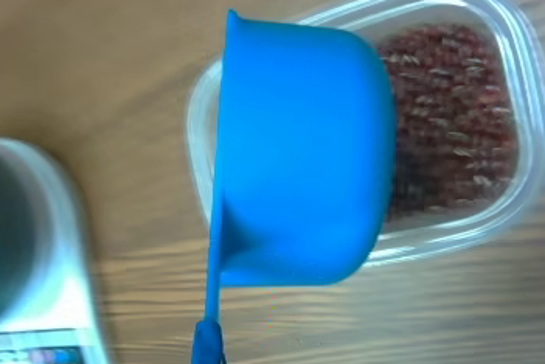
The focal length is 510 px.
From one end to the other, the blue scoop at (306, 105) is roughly 7 cm.
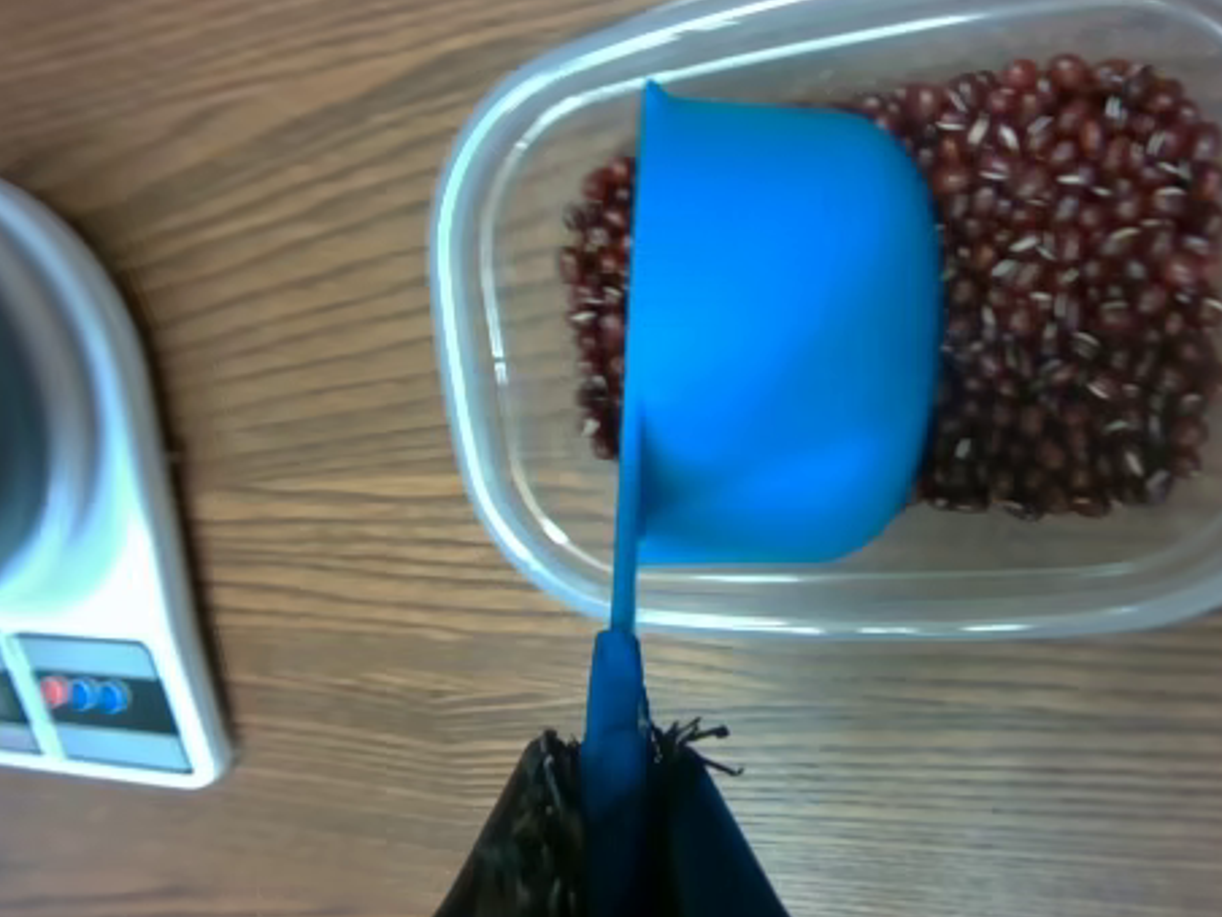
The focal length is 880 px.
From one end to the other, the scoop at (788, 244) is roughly 7 cm.
